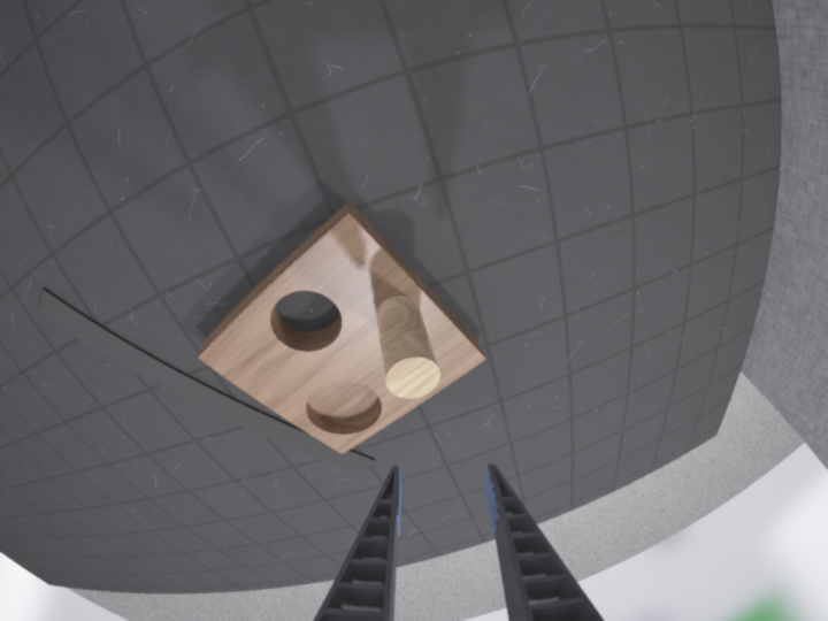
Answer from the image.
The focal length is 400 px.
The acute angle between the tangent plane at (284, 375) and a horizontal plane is 0°.
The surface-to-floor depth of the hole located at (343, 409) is 0.5 inches.
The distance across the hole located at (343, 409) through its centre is 2.0 inches.
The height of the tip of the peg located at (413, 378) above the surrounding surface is 2.1 inches.
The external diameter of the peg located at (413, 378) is 1.0 inches.
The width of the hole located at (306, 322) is 1.6 inches.
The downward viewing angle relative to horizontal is 57°.
